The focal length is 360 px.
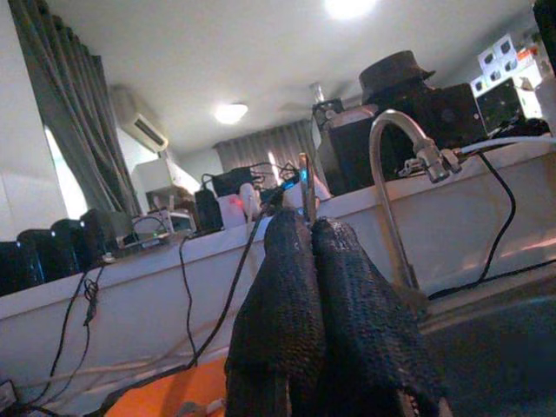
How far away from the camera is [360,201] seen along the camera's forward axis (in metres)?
0.594

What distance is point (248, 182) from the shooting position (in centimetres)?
63.1

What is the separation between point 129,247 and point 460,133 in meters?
0.602

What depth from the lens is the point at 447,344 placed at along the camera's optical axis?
537 mm

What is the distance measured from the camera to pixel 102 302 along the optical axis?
584 mm

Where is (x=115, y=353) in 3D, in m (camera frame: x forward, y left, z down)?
(0.582, 0.276, 0.236)

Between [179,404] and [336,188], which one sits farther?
[336,188]

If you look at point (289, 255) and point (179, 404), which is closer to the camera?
point (289, 255)

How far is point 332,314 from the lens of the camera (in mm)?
62

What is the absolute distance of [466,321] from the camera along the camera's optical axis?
1.733ft

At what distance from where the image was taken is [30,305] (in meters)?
0.563

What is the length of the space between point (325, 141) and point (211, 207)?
0.275m

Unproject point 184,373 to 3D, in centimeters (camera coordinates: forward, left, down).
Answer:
(48.8, 13.5, 22.6)

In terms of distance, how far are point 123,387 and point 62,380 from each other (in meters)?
0.105

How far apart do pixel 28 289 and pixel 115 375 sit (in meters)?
0.199

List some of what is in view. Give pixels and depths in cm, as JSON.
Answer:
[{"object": "faucet", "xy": [432, 160], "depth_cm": 38.6}]

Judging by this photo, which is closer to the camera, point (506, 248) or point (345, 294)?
point (345, 294)

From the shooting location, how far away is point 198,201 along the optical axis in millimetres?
648
